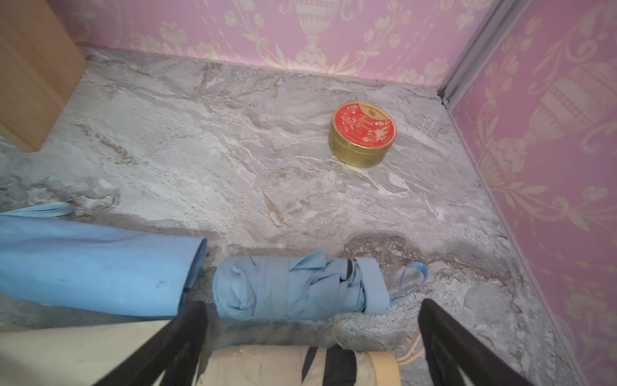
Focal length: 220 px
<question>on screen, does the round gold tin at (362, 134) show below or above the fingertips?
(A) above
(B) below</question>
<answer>(A)</answer>
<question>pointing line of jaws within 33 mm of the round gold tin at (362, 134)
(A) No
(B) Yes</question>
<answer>(A)</answer>
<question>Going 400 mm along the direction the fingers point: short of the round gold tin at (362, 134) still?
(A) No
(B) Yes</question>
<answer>(A)</answer>
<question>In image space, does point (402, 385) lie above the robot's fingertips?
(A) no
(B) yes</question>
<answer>(A)</answer>
